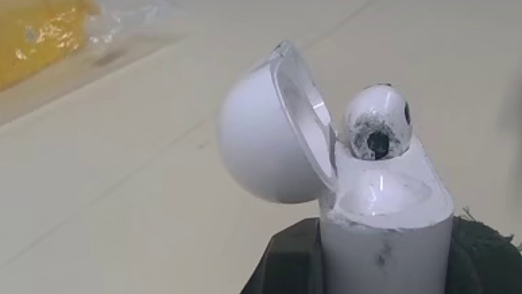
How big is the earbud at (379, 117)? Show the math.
Actual size ≈ 1.1 cm
Edges: (379, 85), (379, 159)
Size in pixels = 159 − 85 = 74 px
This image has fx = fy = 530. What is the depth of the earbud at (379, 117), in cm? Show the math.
Distance = focal length × actual size ÷ size in pixels = 530 × 1.1 ÷ 74 = 7.9 cm
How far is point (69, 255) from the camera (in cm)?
25.5
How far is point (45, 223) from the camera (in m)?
0.28
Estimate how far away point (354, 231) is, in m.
0.07
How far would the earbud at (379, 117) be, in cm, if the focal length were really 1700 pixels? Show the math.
Distance = focal length × actual size ÷ size in pixels = 1700 × 1.1 ÷ 74 = 25.3 cm
